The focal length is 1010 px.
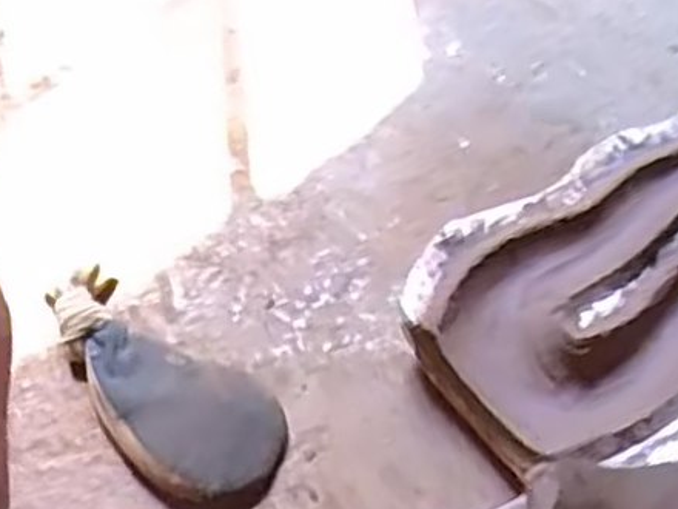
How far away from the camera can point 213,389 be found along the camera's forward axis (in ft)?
2.442

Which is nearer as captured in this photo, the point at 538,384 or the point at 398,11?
the point at 538,384

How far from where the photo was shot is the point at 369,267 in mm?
817

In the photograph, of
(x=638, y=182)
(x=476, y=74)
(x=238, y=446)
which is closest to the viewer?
(x=238, y=446)

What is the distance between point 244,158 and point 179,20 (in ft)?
0.523

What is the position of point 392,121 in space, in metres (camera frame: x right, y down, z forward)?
(0.046, -0.115, 0.872)

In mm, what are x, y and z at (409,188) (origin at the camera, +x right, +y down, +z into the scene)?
(59, -55, 844)

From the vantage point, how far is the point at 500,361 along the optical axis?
28.76 inches

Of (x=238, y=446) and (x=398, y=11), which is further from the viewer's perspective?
(x=398, y=11)

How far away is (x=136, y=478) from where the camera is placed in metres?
0.746

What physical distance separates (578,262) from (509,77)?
0.676 ft

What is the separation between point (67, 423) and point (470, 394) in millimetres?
304

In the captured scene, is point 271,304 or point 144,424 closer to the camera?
point 144,424

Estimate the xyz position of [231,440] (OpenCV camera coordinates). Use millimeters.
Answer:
(-76, 132, 721)

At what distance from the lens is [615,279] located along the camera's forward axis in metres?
0.761

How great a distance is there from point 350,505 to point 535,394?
158 mm

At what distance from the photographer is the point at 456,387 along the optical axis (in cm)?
73.3

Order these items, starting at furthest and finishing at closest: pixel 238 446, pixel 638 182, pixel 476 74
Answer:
1. pixel 476 74
2. pixel 638 182
3. pixel 238 446

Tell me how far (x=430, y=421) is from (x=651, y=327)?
17.8 cm

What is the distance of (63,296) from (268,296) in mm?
157

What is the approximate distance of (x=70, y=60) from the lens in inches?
35.22

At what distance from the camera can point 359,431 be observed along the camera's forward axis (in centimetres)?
76.6

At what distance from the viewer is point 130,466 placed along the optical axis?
741 millimetres
